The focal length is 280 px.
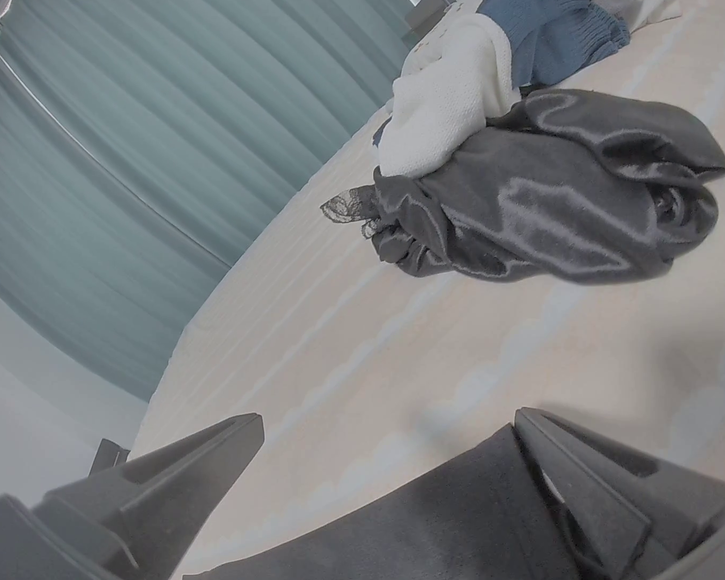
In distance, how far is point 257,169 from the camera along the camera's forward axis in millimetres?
1311

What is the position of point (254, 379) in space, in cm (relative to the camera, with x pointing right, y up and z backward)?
(-12.8, -10.5, -31.0)

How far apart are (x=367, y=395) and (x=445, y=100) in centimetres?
21.1

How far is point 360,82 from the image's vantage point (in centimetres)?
118.1

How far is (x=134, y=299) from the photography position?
1507 millimetres

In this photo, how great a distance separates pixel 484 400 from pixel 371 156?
1.765 ft

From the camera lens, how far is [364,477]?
13.5cm

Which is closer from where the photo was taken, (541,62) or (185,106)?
(541,62)

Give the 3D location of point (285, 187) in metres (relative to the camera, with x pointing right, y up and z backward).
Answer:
(-0.412, 0.537, -1.382)

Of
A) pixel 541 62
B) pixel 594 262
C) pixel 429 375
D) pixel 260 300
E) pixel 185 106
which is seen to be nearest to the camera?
pixel 594 262

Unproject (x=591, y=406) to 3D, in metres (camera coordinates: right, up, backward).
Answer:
(0.085, -0.045, -0.080)

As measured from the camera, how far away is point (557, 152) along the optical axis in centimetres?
10.4

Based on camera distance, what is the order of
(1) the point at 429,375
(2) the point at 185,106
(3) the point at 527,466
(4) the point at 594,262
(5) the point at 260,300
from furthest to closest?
(2) the point at 185,106, (5) the point at 260,300, (1) the point at 429,375, (4) the point at 594,262, (3) the point at 527,466

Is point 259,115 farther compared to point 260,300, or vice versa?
point 259,115

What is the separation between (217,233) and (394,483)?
1.608 m

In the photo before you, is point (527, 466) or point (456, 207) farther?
point (456, 207)

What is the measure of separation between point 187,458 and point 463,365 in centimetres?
12.3

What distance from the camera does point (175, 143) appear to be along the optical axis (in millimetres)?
1146

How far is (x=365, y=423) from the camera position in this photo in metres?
0.158

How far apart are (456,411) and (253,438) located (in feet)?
0.296

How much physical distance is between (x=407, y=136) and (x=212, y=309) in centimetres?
92.6

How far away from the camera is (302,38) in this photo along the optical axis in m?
1.011

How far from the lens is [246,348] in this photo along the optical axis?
0.396m
